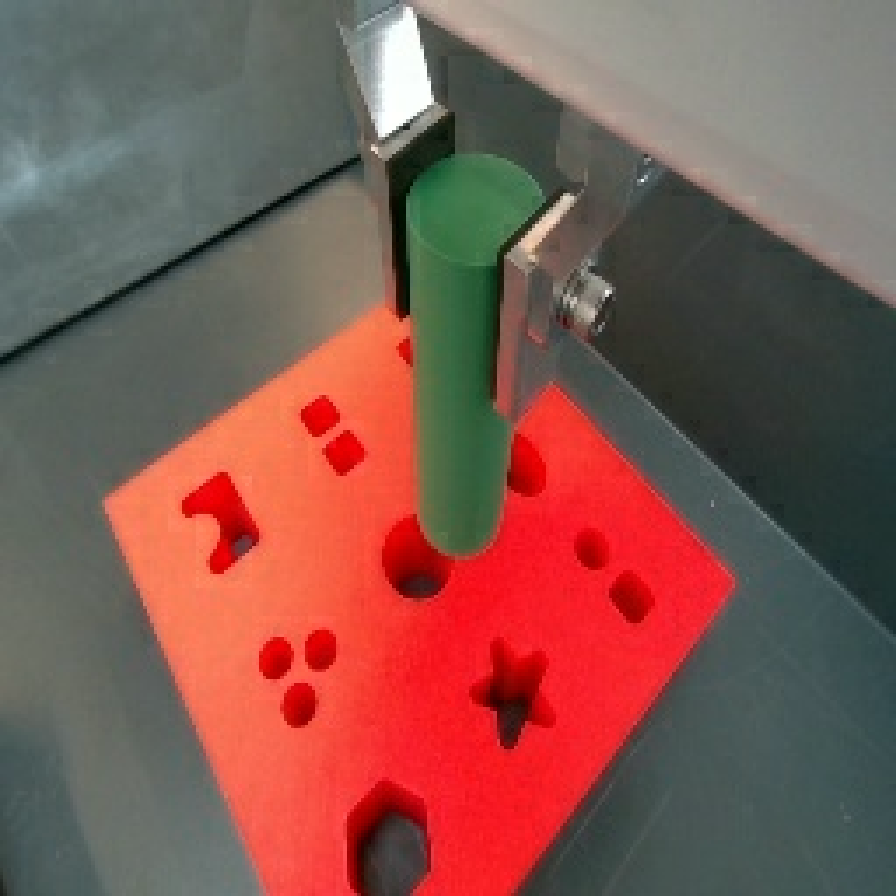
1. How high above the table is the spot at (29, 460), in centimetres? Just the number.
0.0
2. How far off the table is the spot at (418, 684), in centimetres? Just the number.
5.0
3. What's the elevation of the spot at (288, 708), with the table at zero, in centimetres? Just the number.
4.5
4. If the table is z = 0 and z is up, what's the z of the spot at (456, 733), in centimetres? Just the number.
5.0
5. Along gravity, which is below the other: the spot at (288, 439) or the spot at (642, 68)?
spot at (288, 439)
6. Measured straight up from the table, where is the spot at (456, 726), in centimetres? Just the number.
5.0
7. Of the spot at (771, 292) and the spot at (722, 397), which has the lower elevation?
spot at (722, 397)
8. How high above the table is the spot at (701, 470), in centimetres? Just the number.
0.0
